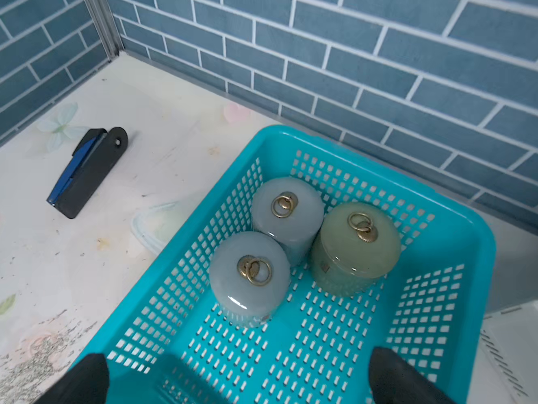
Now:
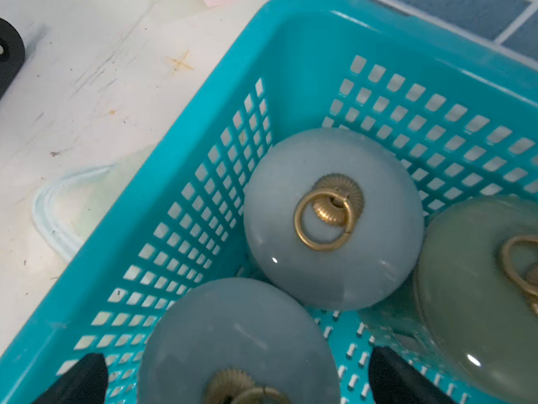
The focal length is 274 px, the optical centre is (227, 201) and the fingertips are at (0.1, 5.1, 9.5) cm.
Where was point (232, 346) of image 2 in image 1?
[247, 248]
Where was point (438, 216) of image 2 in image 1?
[330, 211]
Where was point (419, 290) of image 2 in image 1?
[322, 236]
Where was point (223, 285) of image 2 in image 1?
[243, 233]
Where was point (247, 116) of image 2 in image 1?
[252, 172]
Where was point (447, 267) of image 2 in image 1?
[330, 225]
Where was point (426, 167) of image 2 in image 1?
[327, 193]
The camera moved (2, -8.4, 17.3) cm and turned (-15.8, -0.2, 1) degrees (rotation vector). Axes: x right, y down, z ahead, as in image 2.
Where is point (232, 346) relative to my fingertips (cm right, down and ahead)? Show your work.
Same point in image 1: (247, 248)
Lens distortion: small
Corrected for the turn = (247, 248) rotated by (15.8, 0.2, -1) degrees = (248, 172)
Shift in y = 172 - 346 = -174 px
Pixels from centre = 172 - 201 = -29 px
Depth = (focal length * move down - pixels from centre * move ahead) / shift = (274 * (-8.4) - (-29) * 17.3) / (-174) = (-2301.6 - (-501.7)) / (-174) = -1799.9 / (-174) = 10.3 cm
Right of the camera ≈ 0.2 cm
Down from the camera ≈ 5.1 cm
From the fingertips = (right, down, depth) - fingertips = (0.2, 5.1, 10.3) - (0.1, 5.1, 9.5) = (0.1, 0.0, 0.8) cm
Between the fingers? maybe
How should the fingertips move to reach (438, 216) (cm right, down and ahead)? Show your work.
Same point in image 1: (330, 211)
Lens distortion: small
Corrected for the turn = (330, 211) rotated by (15.8, 0.2, -1) degrees = (334, 132)
Shift in x = 334 - 438 = -104 px
Pixels from centre = 334 - 227 = 107 px
Depth = (focal length * move right - pixels from centre * move ahead) / shift = (274 * 2 - 107 * 17.3) / (-104) = (548 - 1851.1) / (-104) = -1303.1 / (-104) = 12.5 cm
Right of the camera = (x - centre x) * depth / focal length = (438 - 227) * 12.5 / 274 = 9.6 cm
Down from the camera = (y - centre y) * depth / focal length = (216 - 201) * 12.5 / 274 = 0.7 cm
From the fingertips = (right, down, depth) - fingertips = (9.6, 0.7, 12.5) - (0.1, 5.1, 9.5) = (9.5, -4.4, 3.0) cm
Between the fingers? no
